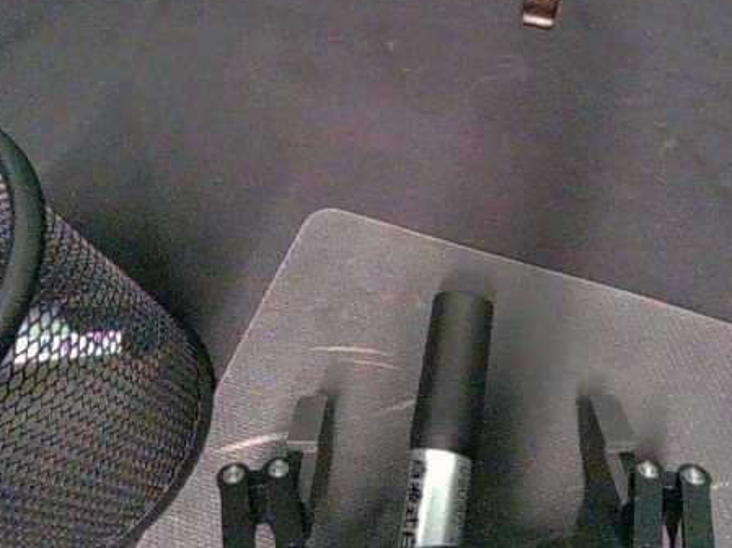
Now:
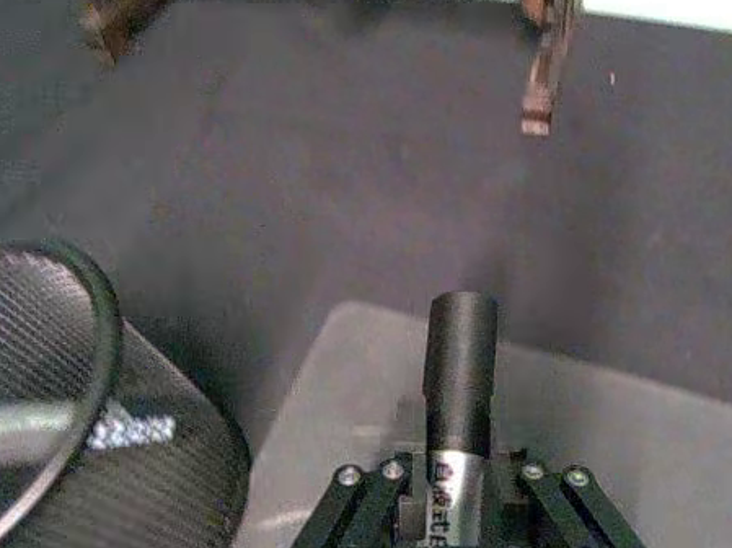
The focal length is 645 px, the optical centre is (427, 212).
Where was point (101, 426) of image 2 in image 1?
[25, 341]
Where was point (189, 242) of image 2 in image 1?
[145, 136]
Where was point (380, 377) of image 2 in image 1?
[361, 290]
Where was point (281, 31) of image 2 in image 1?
out of view
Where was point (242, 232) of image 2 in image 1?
[204, 126]
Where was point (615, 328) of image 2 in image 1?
[622, 242]
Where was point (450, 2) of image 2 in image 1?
out of view
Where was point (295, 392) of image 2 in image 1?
[266, 304]
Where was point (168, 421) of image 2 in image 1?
[113, 335]
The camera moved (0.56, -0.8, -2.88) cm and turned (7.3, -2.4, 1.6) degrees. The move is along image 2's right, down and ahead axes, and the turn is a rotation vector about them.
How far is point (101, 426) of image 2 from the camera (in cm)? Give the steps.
In image 1: (25, 341)
Lens distortion: small
Corrected for the turn = (25, 341) rotated by (-7.3, 2.4, -1.6) degrees = (53, 436)
Shift in x = 53 - 101 = -48 px
Pixels from centre = 53 - 427 = -374 px
Depth = (focal length * move right - pixels from centre * move ahead) / shift = (645 * 0.56 - (-374) * (-2.88)) / (-48) = (361.2 - 1077.12) / (-48) = -715.92 / (-48) = 14.9 cm
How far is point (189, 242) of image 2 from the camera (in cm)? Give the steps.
In image 1: (145, 136)
Lens distortion: small
Corrected for the turn = (145, 136) rotated by (-7.3, 2.4, -1.6) degrees = (177, 226)
Shift in y = 226 - 242 = -16 px
Pixels from centre = 226 - 212 = 14 px
Depth = (focal length * move down - pixels from centre * move ahead) / shift = (645 * (-0.8) - 14 * (-2.88)) / (-16) = (-516 - (-40.32)) / (-16) = -475.68 / (-16) = 29.7 cm
